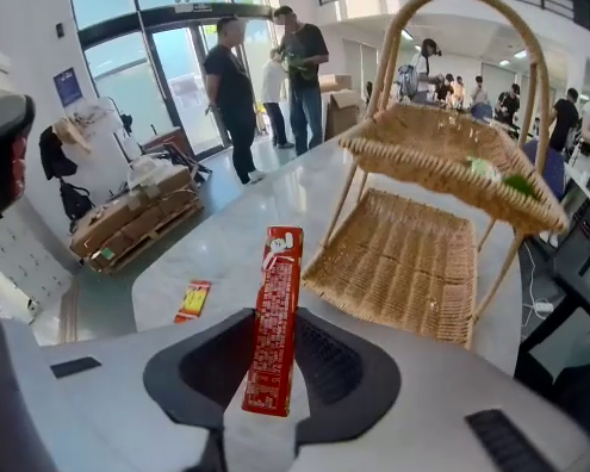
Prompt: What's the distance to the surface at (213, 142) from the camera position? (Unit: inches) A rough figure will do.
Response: 115 inches

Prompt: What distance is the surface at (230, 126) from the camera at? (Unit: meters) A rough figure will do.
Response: 1.35 meters

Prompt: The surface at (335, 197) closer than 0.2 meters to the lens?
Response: no

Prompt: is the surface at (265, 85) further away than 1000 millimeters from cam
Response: yes

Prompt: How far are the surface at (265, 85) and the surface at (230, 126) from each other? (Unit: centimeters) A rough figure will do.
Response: 147 centimeters

